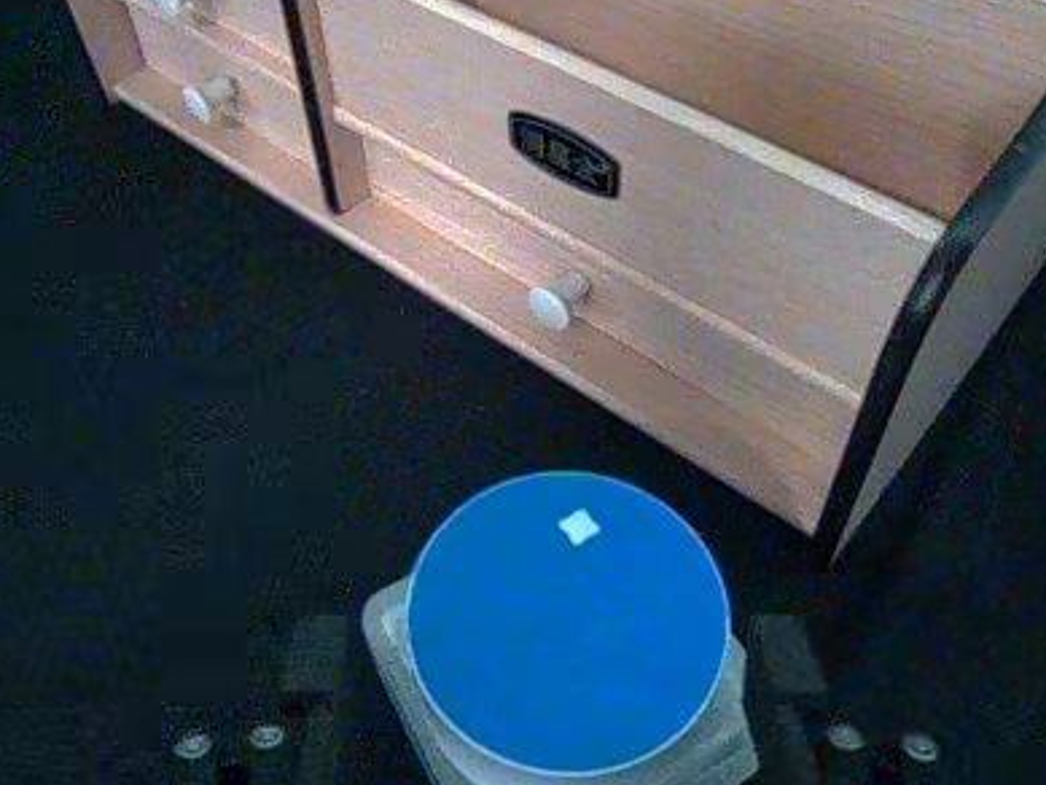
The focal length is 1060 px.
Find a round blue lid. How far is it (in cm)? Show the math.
Location: (568, 598)
Endpoints: (407, 625), (730, 625)
Span in the image = 730 - 407 = 323 px
Physical span ≈ 5.2 cm
Distance = focal length * physical span / span in the image = 1060 * 5.2 / 323 = 17.1 cm
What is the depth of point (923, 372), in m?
0.197
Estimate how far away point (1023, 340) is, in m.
0.276
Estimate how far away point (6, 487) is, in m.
0.262
